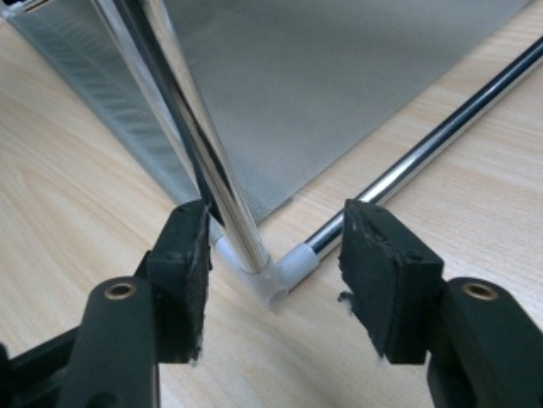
**Determine whether the spot at pixel x=330, y=228 or the upright chrome tube @ x=212, y=143 is closer to the camera.**
upright chrome tube @ x=212, y=143

**Estimate how far the upright chrome tube @ x=212, y=143 lies from the spot at pixel x=260, y=269 in the physical scene. Report lengths in meters. Number only.**
0.050

**How far away from the viewer does the spot at pixel x=279, y=87 sit? Report lengths in meters. Number only.**
0.230

**What's the camera depth reading for the spot at pixel x=104, y=298? Report lengths in meters. Number only.**
0.063

**For this image, determine the depth of the spot at pixel x=279, y=332. Report lengths in meters. Number only.**
0.139

